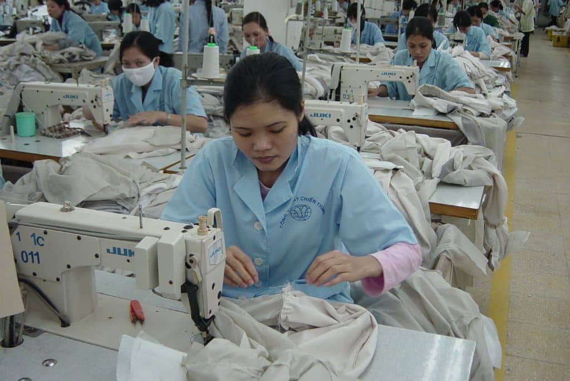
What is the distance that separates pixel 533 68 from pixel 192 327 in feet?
40.4

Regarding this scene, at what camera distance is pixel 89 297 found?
1293mm

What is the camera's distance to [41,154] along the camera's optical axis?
2.69m

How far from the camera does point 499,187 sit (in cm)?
243

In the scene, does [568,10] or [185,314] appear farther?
[568,10]

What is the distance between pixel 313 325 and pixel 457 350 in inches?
11.9

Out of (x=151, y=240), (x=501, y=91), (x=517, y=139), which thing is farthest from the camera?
(x=517, y=139)

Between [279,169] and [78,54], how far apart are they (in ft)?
15.4

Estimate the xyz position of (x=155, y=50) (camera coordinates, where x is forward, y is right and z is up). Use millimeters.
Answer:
(3047, -705, 761)

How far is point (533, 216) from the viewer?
415 centimetres

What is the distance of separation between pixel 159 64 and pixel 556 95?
786 centimetres

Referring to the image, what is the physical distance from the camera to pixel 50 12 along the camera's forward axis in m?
5.83

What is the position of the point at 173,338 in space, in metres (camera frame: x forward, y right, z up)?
(1.23, -0.25, -0.32)

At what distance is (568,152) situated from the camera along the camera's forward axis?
19.5 ft

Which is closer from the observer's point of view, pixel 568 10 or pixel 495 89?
pixel 495 89

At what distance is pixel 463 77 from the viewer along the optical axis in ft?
13.3

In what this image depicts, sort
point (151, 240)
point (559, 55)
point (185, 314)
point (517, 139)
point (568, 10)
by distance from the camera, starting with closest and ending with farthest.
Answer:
point (151, 240) → point (185, 314) → point (517, 139) → point (559, 55) → point (568, 10)

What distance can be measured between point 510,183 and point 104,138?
3590 millimetres

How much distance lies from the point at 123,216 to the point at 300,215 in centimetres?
45

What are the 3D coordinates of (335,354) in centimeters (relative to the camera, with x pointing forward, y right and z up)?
(113, 10, -33)

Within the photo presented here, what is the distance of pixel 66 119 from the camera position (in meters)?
3.39

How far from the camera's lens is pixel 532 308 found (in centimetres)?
289

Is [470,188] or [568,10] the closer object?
[470,188]
